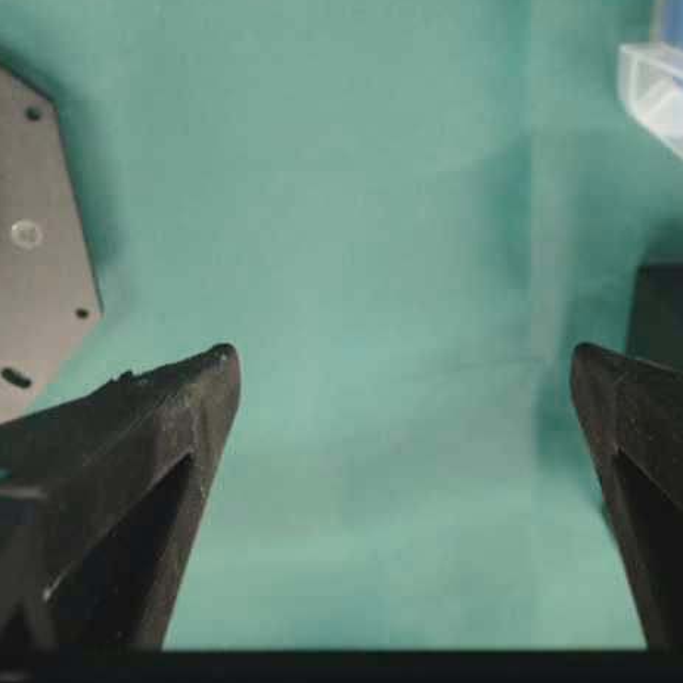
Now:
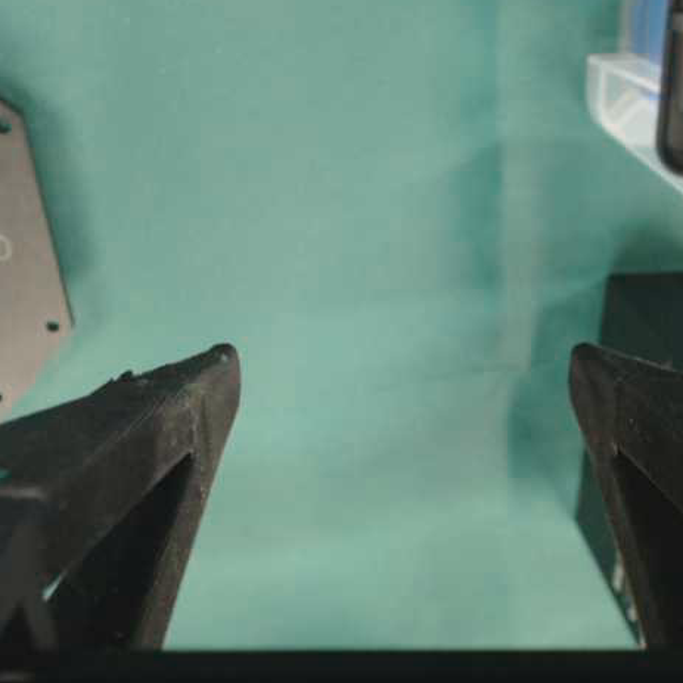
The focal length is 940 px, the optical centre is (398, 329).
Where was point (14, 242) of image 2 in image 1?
[44, 229]
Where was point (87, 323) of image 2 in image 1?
[116, 311]
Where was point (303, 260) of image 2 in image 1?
[330, 249]
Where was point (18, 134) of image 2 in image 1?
[49, 122]
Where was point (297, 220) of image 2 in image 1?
[324, 209]
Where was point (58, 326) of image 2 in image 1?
[87, 313]
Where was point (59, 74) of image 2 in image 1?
[90, 62]
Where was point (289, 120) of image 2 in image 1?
[318, 109]
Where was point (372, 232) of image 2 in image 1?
[400, 222]
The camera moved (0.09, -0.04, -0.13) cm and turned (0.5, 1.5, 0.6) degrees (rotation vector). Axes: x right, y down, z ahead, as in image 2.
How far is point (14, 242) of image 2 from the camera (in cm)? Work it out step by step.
Same point in image 1: (44, 229)
Lens distortion: small
With the camera's turn undone = (44, 229) rotated by (-0.5, -1.5, -0.6) degrees = (15, 240)
Shift in y = 240 - 242 = -2 px, too small to triangulate
Depth: about 36.0 cm
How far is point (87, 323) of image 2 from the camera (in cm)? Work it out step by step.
Same point in image 1: (116, 311)
Lens distortion: small
With the camera's turn undone = (116, 311) rotated by (-0.5, -1.5, -0.6) degrees = (89, 322)
Shift in x = 89 - 87 = 2 px, too small to triangulate
Depth: about 39.1 cm
